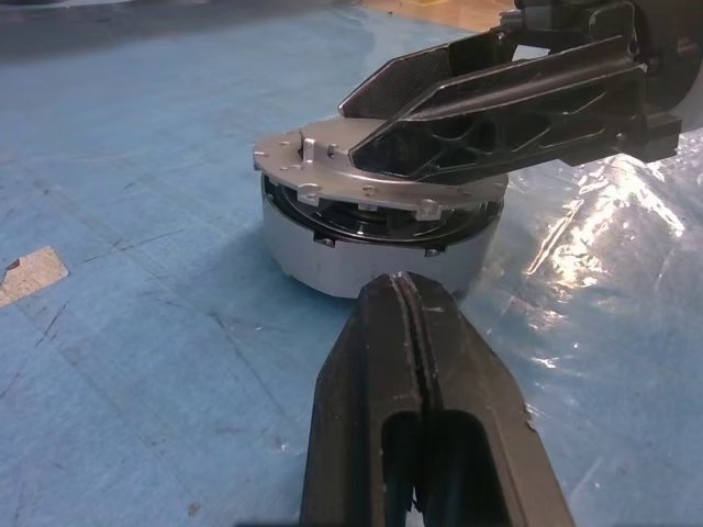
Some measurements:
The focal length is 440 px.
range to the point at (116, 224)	19.0 centimetres.
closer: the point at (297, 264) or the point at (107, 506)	The point at (107, 506).
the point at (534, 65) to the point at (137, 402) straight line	14.1 centimetres.
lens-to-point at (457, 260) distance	14.6 centimetres.
